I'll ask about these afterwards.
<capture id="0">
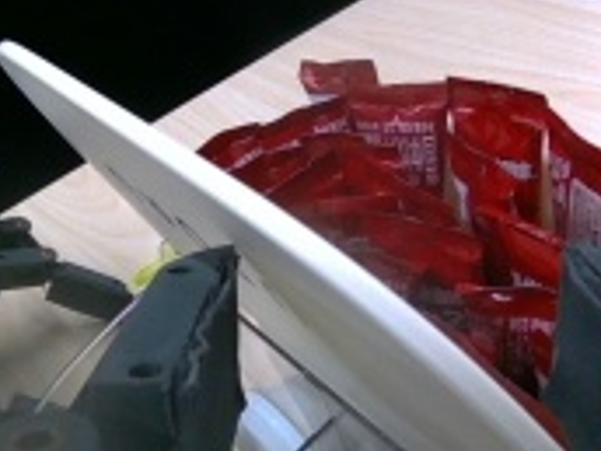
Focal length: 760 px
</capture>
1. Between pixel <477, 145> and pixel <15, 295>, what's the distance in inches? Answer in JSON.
{"estimate_in": 13}
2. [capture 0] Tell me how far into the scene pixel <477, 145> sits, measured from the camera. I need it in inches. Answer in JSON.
{"estimate_in": 7}
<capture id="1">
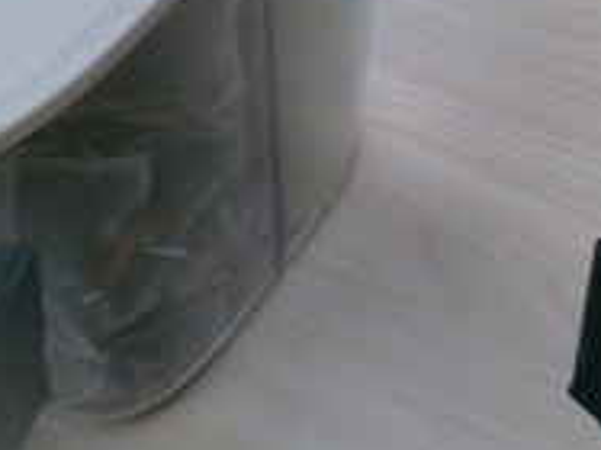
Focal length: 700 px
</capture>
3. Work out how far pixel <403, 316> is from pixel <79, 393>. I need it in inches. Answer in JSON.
{"estimate_in": 4}
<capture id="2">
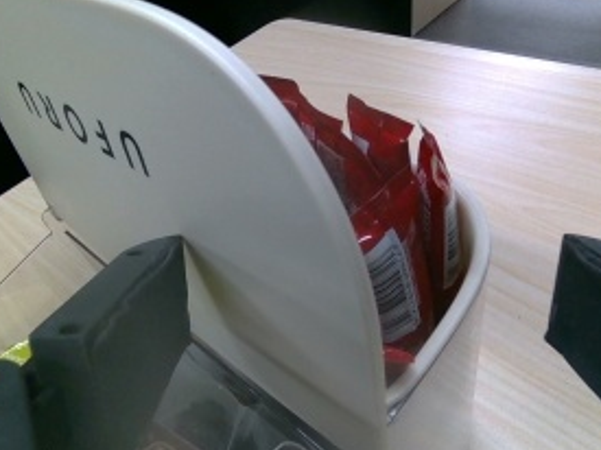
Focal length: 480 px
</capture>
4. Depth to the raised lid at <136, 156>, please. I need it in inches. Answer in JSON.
{"estimate_in": 4}
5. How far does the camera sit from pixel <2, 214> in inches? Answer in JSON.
{"estimate_in": 17}
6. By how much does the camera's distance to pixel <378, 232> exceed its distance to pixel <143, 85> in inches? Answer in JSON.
{"estimate_in": 1}
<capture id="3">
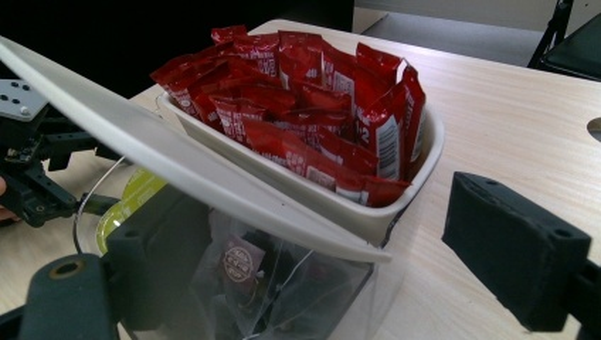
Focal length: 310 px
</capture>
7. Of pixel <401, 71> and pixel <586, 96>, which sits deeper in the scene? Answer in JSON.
{"estimate": "pixel <586, 96>"}
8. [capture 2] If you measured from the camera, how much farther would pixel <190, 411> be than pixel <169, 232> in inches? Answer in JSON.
{"estimate_in": 2}
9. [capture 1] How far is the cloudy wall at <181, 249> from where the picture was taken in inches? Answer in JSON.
{"estimate_in": 6}
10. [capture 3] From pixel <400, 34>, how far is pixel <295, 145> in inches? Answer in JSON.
{"estimate_in": 74}
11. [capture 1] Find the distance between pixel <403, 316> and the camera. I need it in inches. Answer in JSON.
{"estimate_in": 8}
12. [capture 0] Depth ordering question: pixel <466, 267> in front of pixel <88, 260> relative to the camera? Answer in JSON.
{"estimate": true}
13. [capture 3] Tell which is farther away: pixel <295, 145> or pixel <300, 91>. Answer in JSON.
{"estimate": "pixel <300, 91>"}
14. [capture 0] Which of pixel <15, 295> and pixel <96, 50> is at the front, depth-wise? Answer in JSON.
{"estimate": "pixel <15, 295>"}
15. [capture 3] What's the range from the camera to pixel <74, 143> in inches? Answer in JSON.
{"estimate_in": 12}
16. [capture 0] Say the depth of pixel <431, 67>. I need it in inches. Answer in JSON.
{"estimate_in": 20}
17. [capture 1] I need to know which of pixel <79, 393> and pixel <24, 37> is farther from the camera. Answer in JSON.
{"estimate": "pixel <79, 393>"}
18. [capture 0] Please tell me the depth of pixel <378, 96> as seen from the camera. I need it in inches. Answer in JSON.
{"estimate_in": 8}
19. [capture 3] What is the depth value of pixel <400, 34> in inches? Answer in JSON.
{"estimate_in": 69}
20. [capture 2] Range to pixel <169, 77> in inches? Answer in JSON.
{"estimate_in": 3}
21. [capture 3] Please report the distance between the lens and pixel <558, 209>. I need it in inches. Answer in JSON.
{"estimate_in": 10}
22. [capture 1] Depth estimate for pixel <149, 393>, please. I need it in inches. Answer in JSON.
{"estimate_in": 7}
